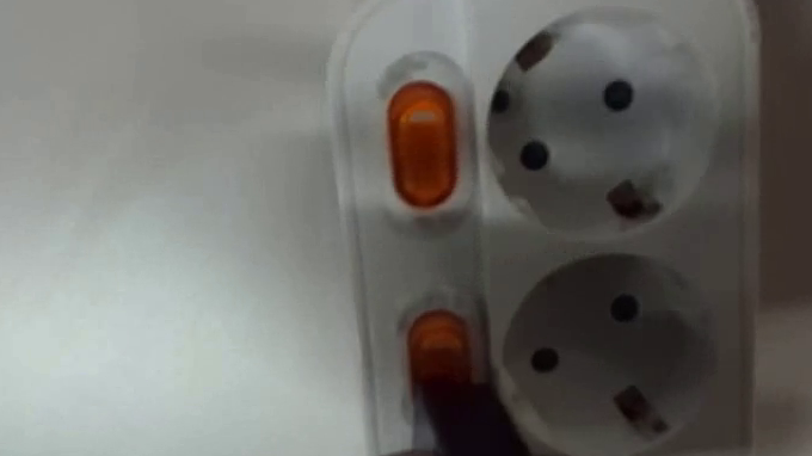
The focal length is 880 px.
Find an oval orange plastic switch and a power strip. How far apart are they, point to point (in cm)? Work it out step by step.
Oval orange plastic switch: at (423, 122), depth: about 15.5 cm
Power strip: at (545, 72), depth: about 16.5 cm
Difference across the image: about 2.7 cm
Depth difference = 16.5 - 15.5 = 1.0 cm
Total distance = sqrt(difference across the image^2 + depth difference^2) = sqrt(2.7^2 + 1.0^2) = 2.9 cm
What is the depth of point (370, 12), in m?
0.15
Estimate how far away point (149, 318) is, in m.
0.21
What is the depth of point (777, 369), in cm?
20.8
